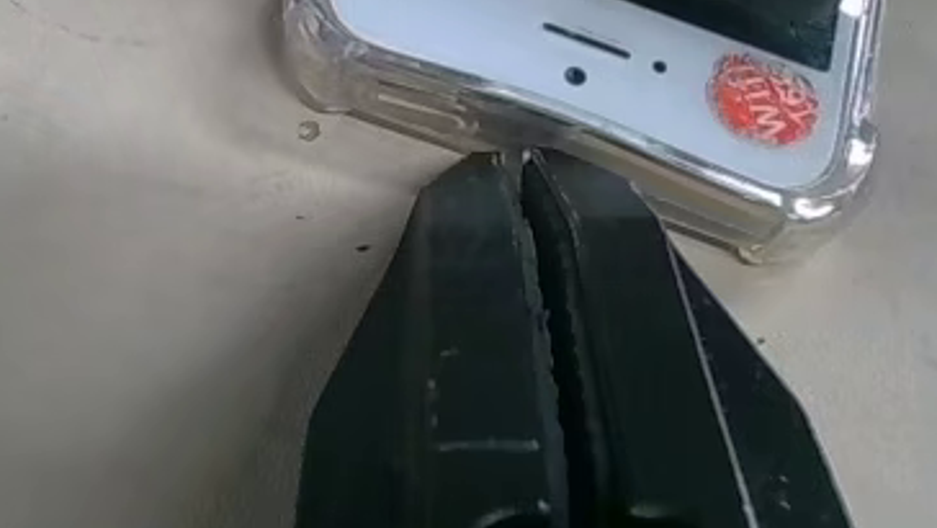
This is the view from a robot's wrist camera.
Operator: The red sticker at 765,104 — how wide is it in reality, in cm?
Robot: Approximately 1.1cm.
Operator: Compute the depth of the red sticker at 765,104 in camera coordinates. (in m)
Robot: About 0.102m from the camera.
